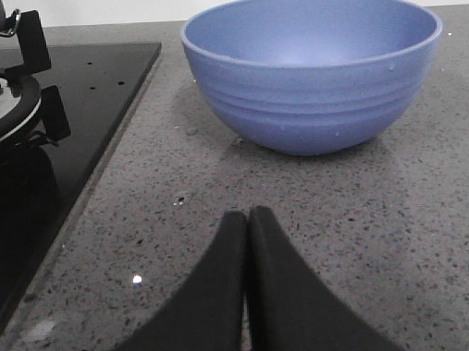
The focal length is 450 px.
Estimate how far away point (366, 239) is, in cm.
21.0
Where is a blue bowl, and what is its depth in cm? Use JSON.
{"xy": [307, 74], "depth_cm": 20.1}
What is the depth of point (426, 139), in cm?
28.4
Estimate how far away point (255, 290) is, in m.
0.090
